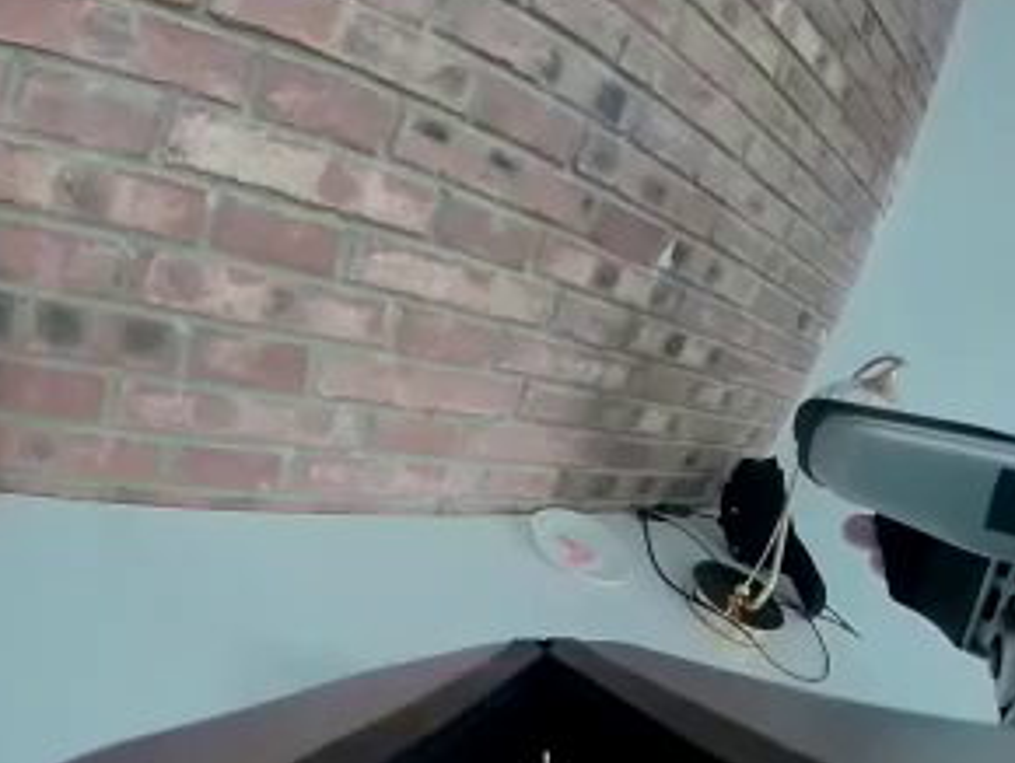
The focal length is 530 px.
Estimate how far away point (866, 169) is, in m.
0.816
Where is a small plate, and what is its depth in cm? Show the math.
Position in the image: (582, 544)
Edge pixels: (534, 522), (628, 569)
Size in pixels = sqrt((628 - 534)**2 + (569 - 522)**2) = 105 px
Physical size ~ 14.5 cm
Distance from the camera = focal length * physical size / size in pixels = 530 * 14.5 / 105 = 73.2 cm
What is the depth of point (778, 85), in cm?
62.4
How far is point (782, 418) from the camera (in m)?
1.031
